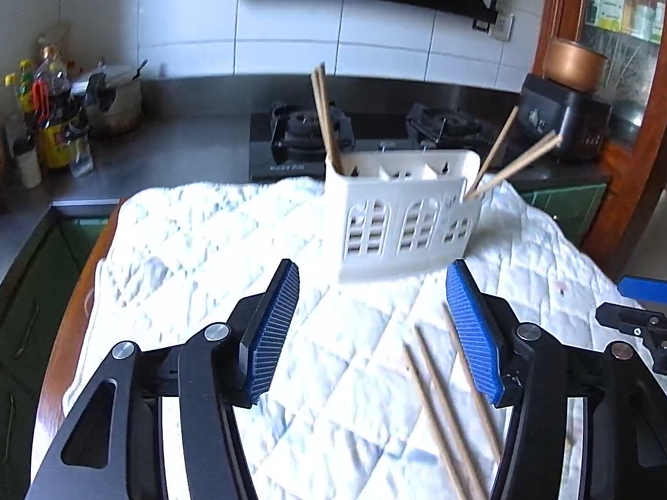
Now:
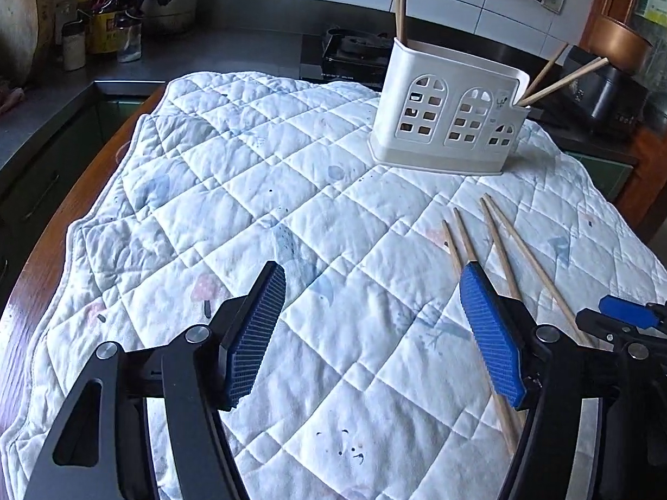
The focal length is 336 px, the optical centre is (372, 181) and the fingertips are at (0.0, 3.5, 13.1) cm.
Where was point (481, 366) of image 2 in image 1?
[448, 484]
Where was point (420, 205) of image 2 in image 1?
[379, 329]
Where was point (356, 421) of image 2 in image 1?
out of view
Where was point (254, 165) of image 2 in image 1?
[211, 311]
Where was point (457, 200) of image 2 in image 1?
[416, 313]
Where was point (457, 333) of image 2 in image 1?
[423, 460]
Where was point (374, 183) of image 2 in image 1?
[330, 312]
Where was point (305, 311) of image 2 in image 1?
[282, 461]
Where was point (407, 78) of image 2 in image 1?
[346, 207]
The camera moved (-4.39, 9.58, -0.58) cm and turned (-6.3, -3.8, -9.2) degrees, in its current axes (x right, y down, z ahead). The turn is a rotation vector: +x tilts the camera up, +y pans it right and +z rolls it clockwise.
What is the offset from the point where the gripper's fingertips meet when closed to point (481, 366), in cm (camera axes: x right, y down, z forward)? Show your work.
Same point in image 1: (448, 484)
Lens distortion: too large to triangulate
Depth: about 20.9 cm
Right of the camera: about 7.9 cm
Down from the camera: about 13.5 cm
From the fingertips = (right, down, depth) - fingertips = (7.9, 13.5, 20.9) - (0.0, 3.5, 13.1) = (7.9, 10.0, 7.8) cm
Between the fingers? no
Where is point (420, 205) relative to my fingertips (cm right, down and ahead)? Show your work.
Same point in image 1: (379, 329)
Lens distortion: too large to triangulate
Depth: about 35.5 cm
Right of the camera = (x - centre x) * depth / focal length = (420 - 372) * 35.5 / 336 = 5.1 cm
Down from the camera = (y - centre y) * depth / focal length = (205 - 181) * 35.5 / 336 = 2.5 cm
From the fingertips = (right, down, depth) - fingertips = (5.1, 2.5, 35.5) - (0.0, 3.5, 13.1) = (5.1, -1.0, 22.4) cm
Between the fingers? no
